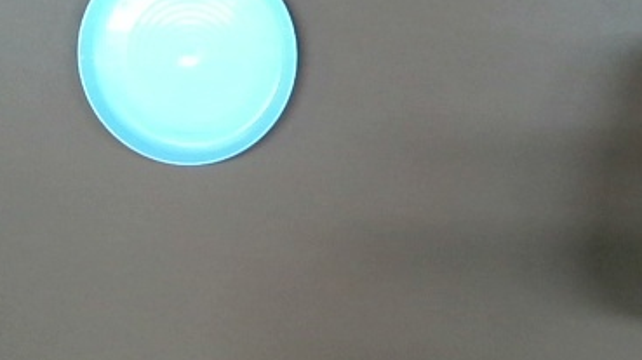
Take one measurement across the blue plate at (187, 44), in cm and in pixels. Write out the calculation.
Physical span ≈ 18.4 cm
Edge pixels: (79, 53), (296, 53)
Span in pixels = 296 - 79 = 217 px
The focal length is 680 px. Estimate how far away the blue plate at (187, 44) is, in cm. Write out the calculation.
Depth = focal length × physical span / span in pixels = 680 × 18.4 / 217 = 57.7 cm
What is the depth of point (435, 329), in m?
0.62
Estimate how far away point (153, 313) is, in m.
0.62
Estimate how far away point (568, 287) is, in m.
0.61
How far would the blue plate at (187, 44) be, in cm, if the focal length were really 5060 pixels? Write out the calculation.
Depth = focal length × physical span / span in pixels = 5060 × 18.4 / 217 = 429.1 cm
